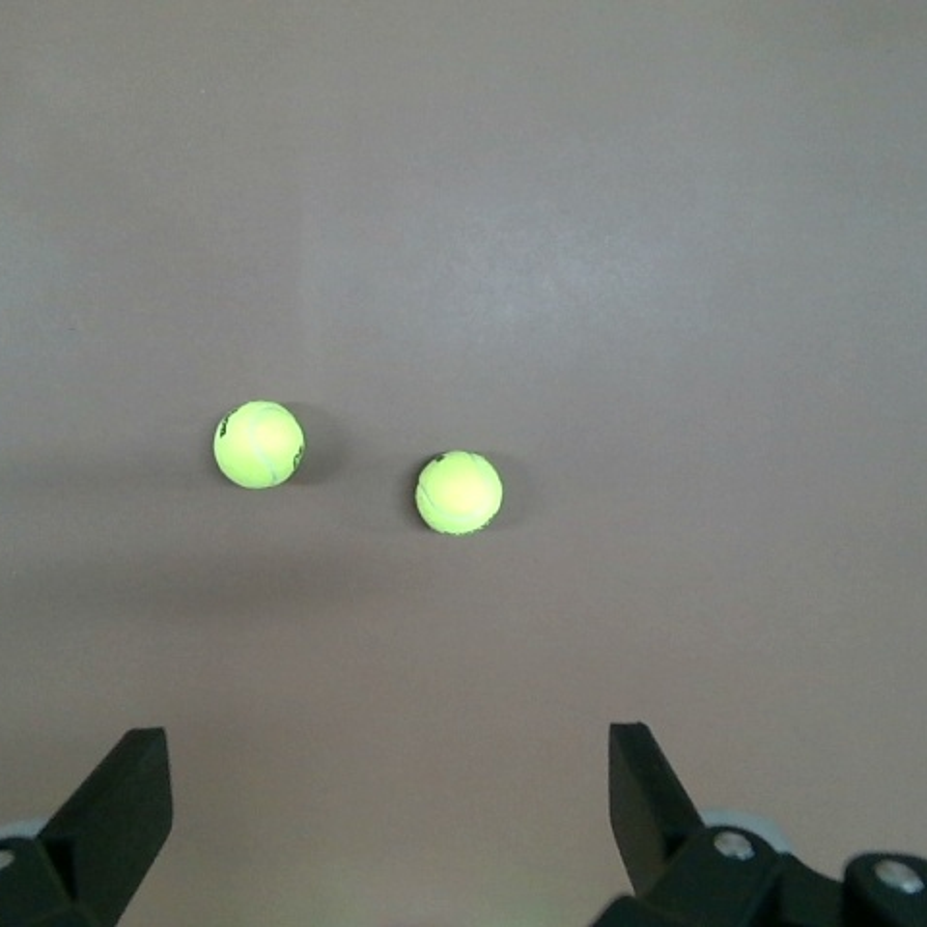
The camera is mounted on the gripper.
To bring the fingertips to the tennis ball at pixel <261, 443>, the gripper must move 0.116 meters left, 0.032 meters up and 0.391 meters forward.
